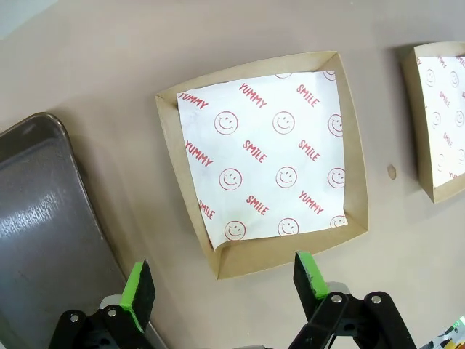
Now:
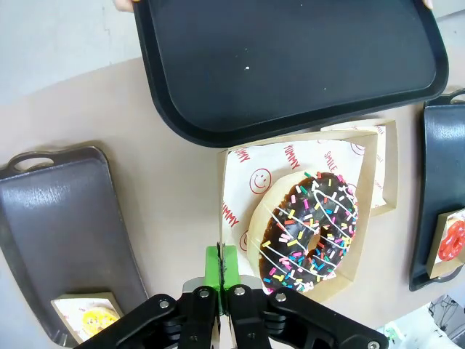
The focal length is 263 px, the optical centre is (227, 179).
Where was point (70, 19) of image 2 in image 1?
out of view
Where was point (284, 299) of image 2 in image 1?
on the gripper
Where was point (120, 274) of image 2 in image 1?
hidden
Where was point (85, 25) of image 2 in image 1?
out of view
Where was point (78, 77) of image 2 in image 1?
[27, 23]
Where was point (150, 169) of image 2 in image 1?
[142, 143]
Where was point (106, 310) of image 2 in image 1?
out of view
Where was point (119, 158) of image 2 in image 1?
[90, 131]
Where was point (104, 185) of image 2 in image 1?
[71, 181]
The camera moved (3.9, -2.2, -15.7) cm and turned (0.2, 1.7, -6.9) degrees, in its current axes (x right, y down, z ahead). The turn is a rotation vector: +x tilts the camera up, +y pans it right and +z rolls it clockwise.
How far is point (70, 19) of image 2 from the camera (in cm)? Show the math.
Same point in image 1: out of view, so can't triangulate
Depth by eye ≈ 29.5 cm
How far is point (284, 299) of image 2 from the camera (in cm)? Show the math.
Same point in image 1: it moves with the camera, so can't triangulate
Depth by eye ≈ 9.7 cm
